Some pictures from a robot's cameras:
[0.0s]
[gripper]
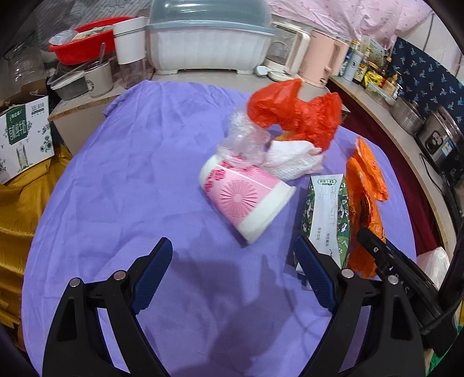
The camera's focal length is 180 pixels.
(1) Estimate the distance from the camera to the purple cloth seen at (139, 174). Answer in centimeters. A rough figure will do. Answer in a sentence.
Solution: The distance from the camera to the purple cloth seen at (139, 174) is 20 cm.
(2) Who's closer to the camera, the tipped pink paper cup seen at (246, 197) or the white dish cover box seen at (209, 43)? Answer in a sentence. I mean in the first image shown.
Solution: Looking at the tipped pink paper cup seen at (246, 197) and the white dish cover box seen at (209, 43), the camera sits closer to the tipped pink paper cup.
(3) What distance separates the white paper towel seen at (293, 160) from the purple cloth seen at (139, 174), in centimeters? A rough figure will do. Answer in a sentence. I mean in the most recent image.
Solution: The vector from the white paper towel seen at (293, 160) to the purple cloth seen at (139, 174) has a length of 19 cm.
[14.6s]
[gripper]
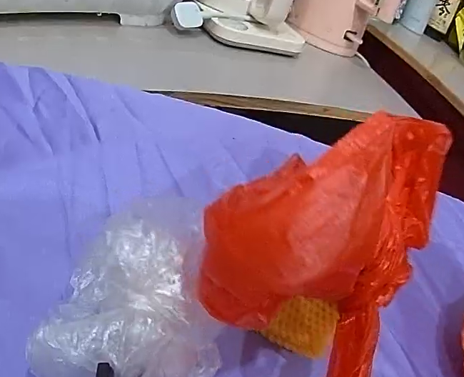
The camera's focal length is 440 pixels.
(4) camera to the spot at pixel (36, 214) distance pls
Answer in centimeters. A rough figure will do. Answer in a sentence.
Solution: The spot at pixel (36, 214) is at a depth of 21 cm.
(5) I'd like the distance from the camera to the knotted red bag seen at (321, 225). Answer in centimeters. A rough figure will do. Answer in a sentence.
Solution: Looking through the camera, the knotted red bag seen at (321, 225) is about 12 cm away.
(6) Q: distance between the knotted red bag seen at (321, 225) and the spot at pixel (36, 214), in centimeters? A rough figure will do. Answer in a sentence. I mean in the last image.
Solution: From the knotted red bag seen at (321, 225) to the spot at pixel (36, 214) it is 16 cm.
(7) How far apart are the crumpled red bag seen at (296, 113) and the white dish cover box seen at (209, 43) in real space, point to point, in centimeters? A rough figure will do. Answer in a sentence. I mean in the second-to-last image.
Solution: Measured point to point, the crumpled red bag seen at (296, 113) and the white dish cover box seen at (209, 43) are 38 cm apart.
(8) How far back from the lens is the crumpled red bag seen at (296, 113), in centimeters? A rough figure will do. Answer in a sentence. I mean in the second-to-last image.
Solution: Along the camera's viewing axis, the crumpled red bag seen at (296, 113) is 21 cm out.
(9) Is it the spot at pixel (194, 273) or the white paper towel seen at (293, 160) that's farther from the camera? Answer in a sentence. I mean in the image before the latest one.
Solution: Checking the spot at pixel (194, 273) against the white paper towel seen at (293, 160), the farther from the camera turns out to be the white paper towel seen at (293, 160).
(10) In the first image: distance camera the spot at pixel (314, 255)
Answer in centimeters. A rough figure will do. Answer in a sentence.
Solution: From where the picture was taken, the spot at pixel (314, 255) is about 9 cm away.
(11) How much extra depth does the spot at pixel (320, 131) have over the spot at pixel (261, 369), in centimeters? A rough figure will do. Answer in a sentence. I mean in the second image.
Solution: Taking the spot at pixel (261, 369) as the reference, the spot at pixel (320, 131) is farther away by 34 cm.
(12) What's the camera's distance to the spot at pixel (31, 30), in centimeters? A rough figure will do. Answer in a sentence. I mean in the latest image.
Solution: The picture puts the spot at pixel (31, 30) at a depth of 43 cm.
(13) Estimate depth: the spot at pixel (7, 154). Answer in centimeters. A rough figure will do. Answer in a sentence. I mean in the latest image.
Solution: From where the picture was taken, the spot at pixel (7, 154) is about 23 cm away.
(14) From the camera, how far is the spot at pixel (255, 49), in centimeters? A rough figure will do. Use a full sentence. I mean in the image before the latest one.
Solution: The distance from the camera to the spot at pixel (255, 49) comes out to 42 cm.
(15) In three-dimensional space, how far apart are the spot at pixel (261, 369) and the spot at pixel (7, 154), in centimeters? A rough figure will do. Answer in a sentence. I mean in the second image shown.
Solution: Taking depth into account, the spot at pixel (261, 369) and the spot at pixel (7, 154) are 19 cm apart.
